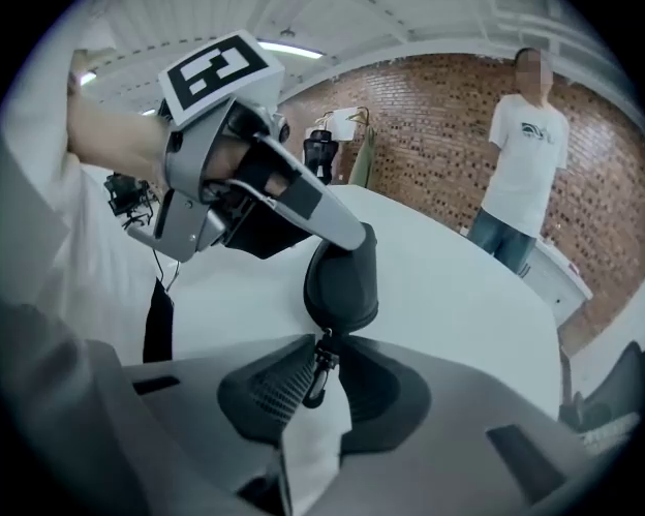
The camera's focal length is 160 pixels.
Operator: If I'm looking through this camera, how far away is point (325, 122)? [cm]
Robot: 195.4 centimetres
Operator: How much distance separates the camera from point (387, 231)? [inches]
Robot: 13.0 inches
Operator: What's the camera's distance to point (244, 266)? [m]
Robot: 0.212 metres
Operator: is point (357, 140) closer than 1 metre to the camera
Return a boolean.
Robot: false
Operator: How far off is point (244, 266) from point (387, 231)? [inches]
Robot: 11.4 inches
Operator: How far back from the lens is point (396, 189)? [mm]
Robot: 2025 millimetres
